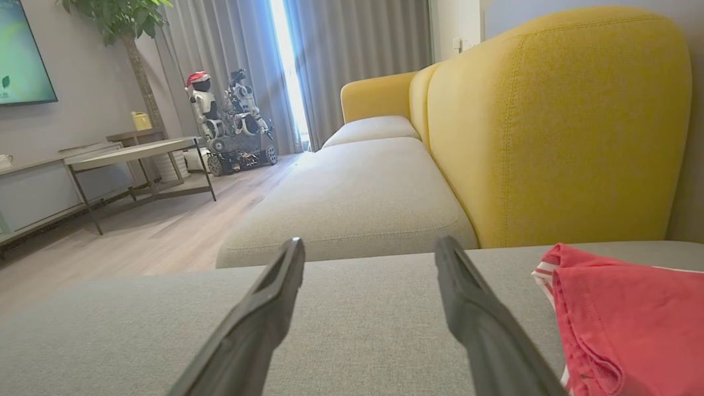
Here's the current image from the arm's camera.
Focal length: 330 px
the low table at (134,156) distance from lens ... 1978mm
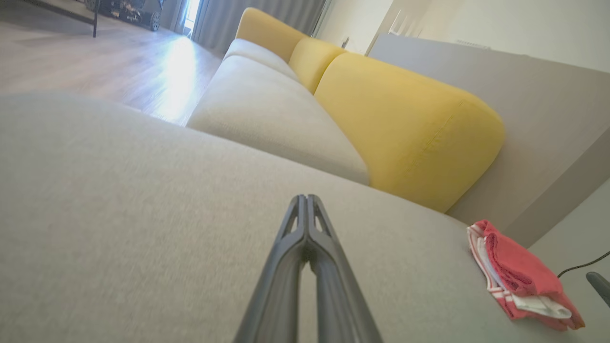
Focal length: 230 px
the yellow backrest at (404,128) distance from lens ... 743mm
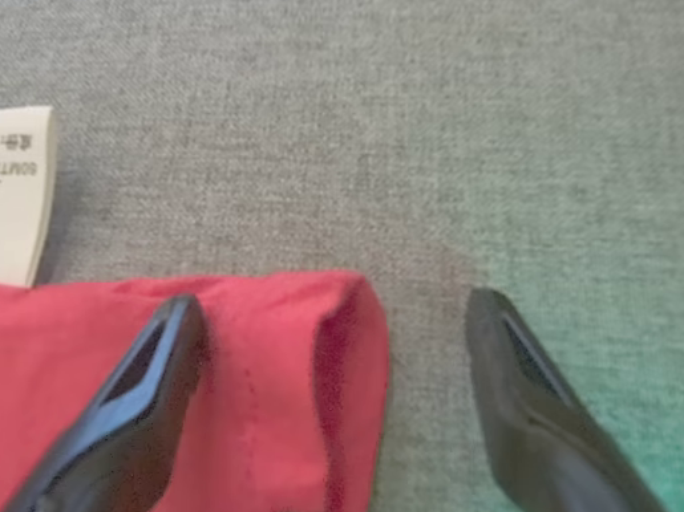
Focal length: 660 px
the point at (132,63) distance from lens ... 133mm
